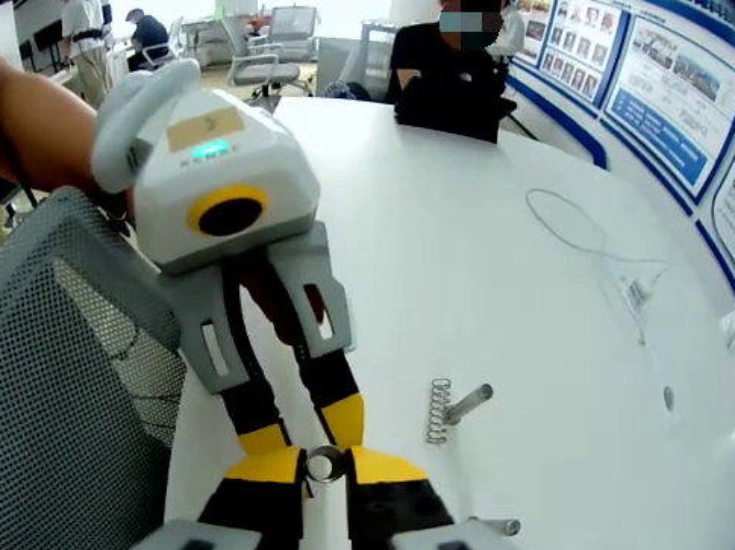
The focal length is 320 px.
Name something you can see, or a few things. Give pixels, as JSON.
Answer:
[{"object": "grey mesh chair", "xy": [65, 409]}]

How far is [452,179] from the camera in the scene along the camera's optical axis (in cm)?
47.5

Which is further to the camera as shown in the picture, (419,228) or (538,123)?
(538,123)

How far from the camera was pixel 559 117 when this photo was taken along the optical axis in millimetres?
2468

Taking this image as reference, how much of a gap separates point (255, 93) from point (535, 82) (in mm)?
2928

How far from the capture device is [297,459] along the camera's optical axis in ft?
0.29

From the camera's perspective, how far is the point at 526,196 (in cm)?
49.8

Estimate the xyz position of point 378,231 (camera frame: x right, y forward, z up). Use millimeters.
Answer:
(13, 361, 50)

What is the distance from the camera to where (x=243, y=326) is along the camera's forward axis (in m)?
0.15

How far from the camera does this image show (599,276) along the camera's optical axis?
1.309ft

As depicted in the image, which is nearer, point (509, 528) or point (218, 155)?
point (218, 155)

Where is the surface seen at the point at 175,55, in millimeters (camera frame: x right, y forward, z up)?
(-1983, 2420, 2503)

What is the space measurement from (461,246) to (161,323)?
12.86 inches

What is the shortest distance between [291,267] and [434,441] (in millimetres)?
172

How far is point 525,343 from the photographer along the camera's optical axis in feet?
0.97

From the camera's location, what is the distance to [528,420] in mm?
240

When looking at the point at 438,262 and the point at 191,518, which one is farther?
the point at 438,262

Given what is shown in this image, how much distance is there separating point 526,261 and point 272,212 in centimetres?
35.8
